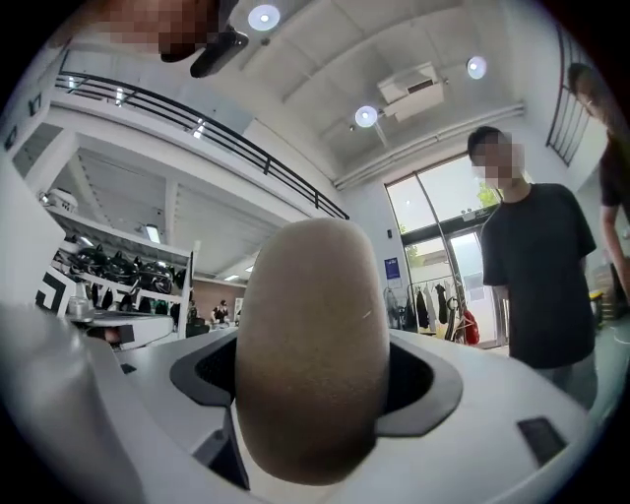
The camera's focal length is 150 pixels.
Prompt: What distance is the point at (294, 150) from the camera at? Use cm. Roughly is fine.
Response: 333 cm

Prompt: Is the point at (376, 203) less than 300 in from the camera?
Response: yep

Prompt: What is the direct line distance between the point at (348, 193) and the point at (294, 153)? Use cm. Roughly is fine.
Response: 204 cm

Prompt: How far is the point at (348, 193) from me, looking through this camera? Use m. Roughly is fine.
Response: 4.40 m

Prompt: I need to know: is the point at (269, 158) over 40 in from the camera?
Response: yep

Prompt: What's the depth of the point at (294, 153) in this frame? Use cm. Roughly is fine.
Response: 330 cm

